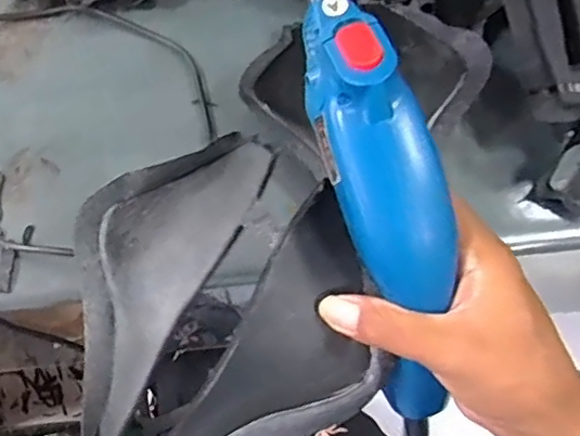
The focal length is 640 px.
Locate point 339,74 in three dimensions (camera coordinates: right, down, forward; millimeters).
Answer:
(17, -56, 269)

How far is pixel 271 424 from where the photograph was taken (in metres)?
0.299

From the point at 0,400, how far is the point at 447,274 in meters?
0.897

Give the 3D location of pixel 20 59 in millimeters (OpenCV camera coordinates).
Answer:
(-210, -124, 474)

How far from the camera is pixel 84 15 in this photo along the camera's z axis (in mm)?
498

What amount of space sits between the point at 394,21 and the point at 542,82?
0.107 metres

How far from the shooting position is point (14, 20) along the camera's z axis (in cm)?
49.2

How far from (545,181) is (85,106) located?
322mm

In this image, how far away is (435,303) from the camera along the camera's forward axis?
0.967 ft

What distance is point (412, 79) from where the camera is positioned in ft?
1.511

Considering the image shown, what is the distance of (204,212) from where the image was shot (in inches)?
12.91

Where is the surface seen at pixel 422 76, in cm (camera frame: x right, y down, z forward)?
(8.0, -9.0, 45.7)

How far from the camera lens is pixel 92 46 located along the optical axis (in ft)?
1.600

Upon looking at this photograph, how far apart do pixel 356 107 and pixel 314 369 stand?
0.120m

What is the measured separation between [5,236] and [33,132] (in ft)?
0.284

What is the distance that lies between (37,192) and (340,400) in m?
0.259

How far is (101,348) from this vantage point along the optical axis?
0.307 meters

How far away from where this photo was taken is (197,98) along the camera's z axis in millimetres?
474
